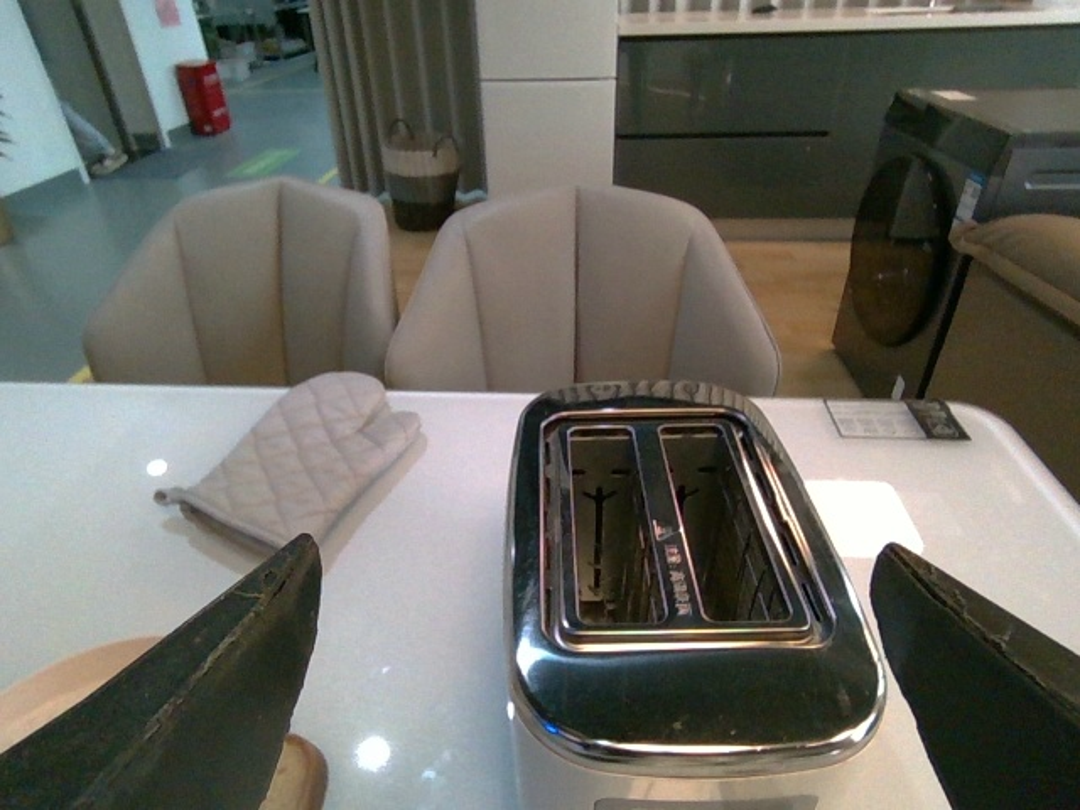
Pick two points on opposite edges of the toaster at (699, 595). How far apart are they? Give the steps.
Actual span ≈ 15.3 cm
Opposite edges: (505, 595), (854, 595)
Span in pixels = 854 - 505 = 349 px
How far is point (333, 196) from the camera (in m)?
0.962
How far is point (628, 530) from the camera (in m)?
0.420
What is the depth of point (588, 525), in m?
0.438
